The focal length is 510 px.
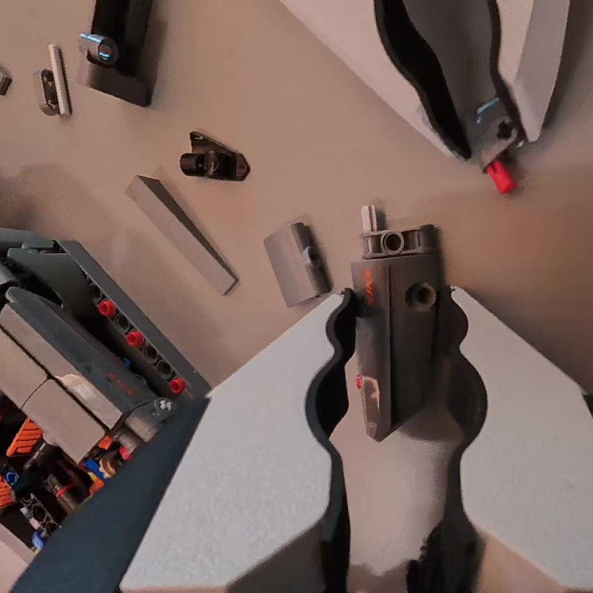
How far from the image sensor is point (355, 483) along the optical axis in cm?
16.7

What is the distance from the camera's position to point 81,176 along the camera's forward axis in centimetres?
21.8

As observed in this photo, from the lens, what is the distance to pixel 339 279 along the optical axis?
0.166 metres

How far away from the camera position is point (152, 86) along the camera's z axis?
19.9 cm

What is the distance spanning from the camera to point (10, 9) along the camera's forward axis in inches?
9.03

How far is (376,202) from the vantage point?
158 mm

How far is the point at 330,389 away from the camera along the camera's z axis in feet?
0.332

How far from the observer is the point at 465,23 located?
0.142 meters

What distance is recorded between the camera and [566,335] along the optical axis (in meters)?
0.131
